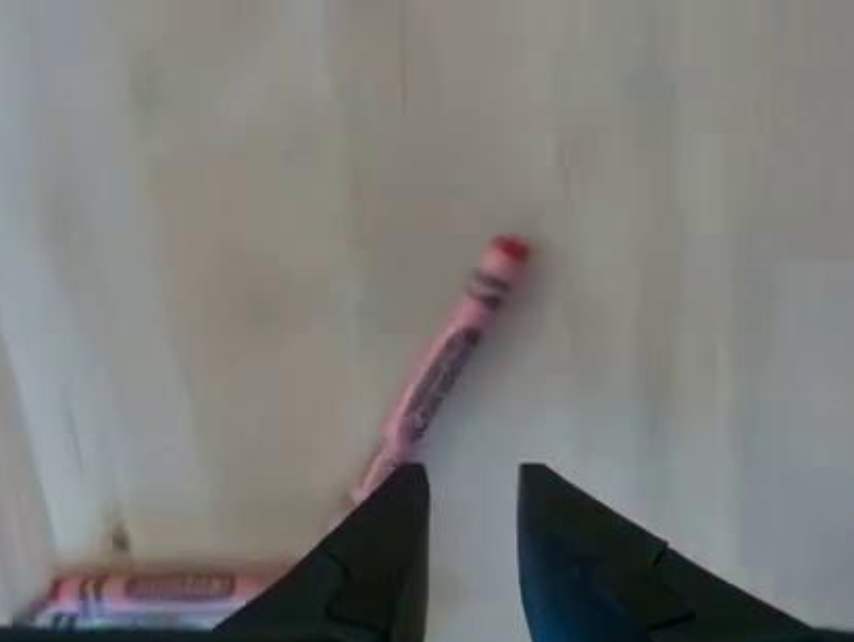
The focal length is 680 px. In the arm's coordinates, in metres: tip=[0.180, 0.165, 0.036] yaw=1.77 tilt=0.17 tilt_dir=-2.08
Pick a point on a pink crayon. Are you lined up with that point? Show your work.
Pink crayon: at (444, 376)
Spot straight below the gripper: (489, 412)
Offset right in the image ≈ -0.011 m
Offset up in the image ≈ 0.008 m
Image right, in the arm's axes = (cos(yaw), sin(yaw)) = (cos(1.77), sin(1.77)) = (-0.198, 0.980)
Image up, in the arm's axes = (-sin(yaw), cos(yaw)) = (-0.980, -0.198)
Move = offset right · image right + offset up · image up = -0.011 · (-0.198, 0.980) + 0.008 · (-0.980, -0.198) = (-0.006, -0.012) m
New position = tip + move = (0.180, 0.165) + (-0.006, -0.012) = (0.174, 0.153) m
Length of the move = √((-0.006)² + (-0.012)²) = 0.013 m
Lined up (within 0.02 m)? 0.013 < 0.02, so yes
